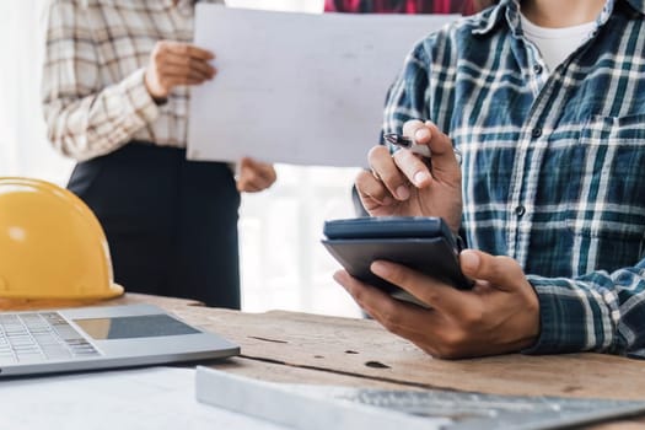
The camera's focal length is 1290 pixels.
From the image, the width of the dark trousers is estimated at 32 cm.
From the lens, the dark trousers is about 211 cm away.
In this image, the depth of the yellow hard hat is roughly 152 cm.
Measured in 3D, the distance from the yellow hard hat at x=15, y=248 to the laptop keyboard at x=9, y=339 is 32 cm.
